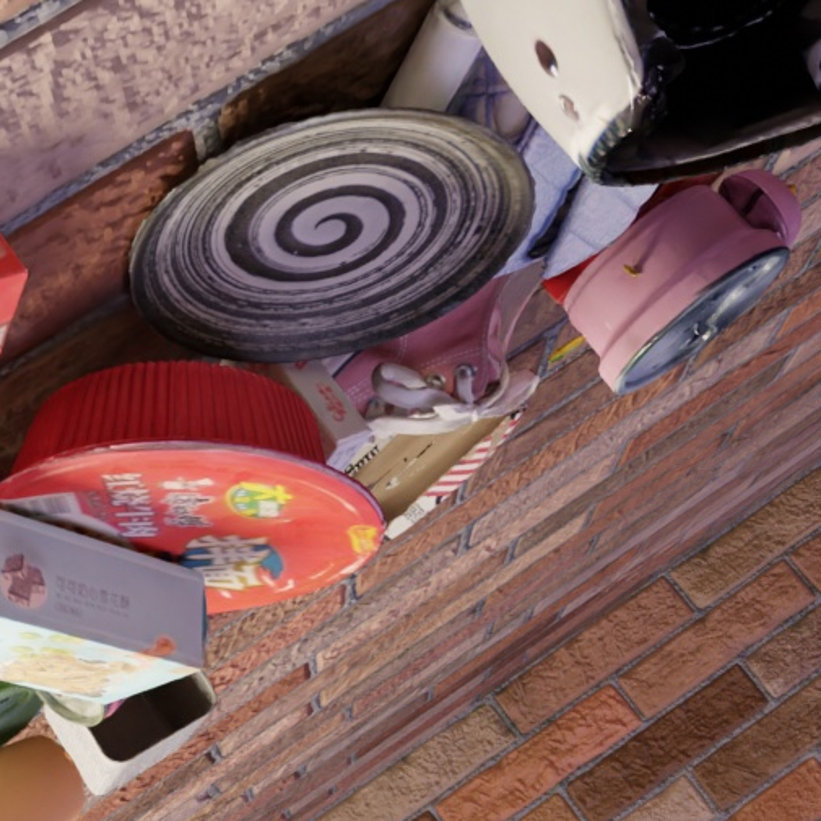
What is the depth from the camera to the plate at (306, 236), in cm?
64.7
